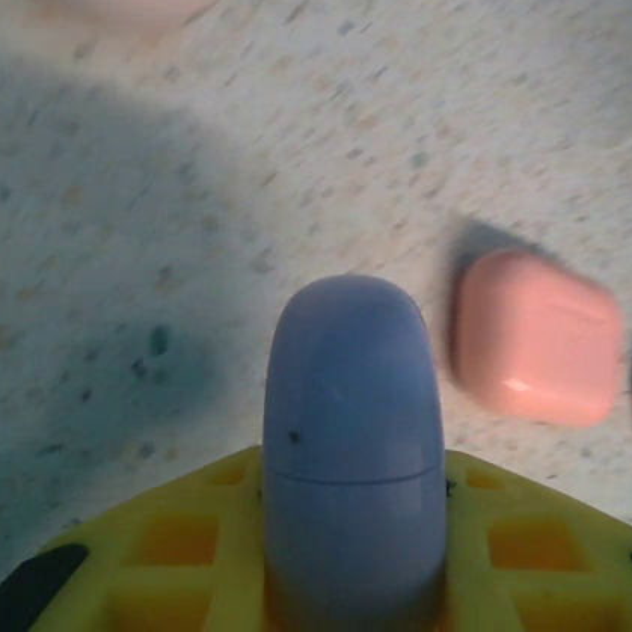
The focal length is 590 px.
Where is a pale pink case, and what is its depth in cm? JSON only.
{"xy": [537, 346], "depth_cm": 14.8}
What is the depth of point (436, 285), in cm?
15.7
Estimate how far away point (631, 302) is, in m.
0.22
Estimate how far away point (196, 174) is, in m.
0.12
